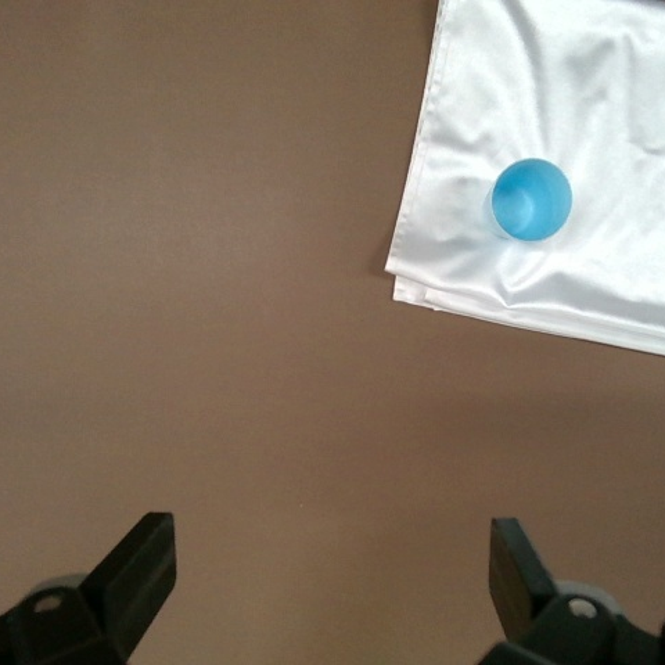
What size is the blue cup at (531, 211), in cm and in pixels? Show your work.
Real size ~ 7.9 cm
Edges: (531, 160), (531, 240)
Apparent size = 240 - 160 = 80 px
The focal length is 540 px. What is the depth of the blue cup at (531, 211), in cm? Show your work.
Depth = focal length * real size / apparent size = 540 * 7.9 / 80 = 53.3 cm
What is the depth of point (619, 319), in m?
0.580
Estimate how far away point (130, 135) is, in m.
0.564
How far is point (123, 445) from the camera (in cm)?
60.6
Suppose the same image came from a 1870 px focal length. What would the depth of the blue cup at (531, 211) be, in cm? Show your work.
Depth = focal length * real size / apparent size = 1870 * 7.9 / 80 = 184.7 cm
